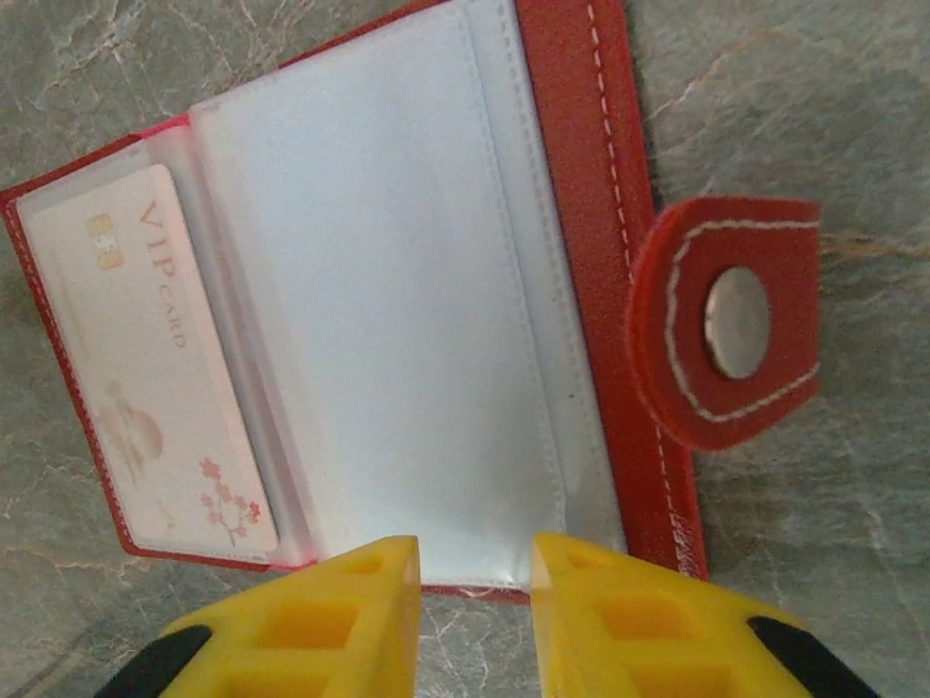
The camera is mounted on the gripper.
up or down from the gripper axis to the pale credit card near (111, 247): up
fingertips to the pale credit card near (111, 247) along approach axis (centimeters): 6
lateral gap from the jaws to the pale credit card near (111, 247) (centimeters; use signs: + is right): -8
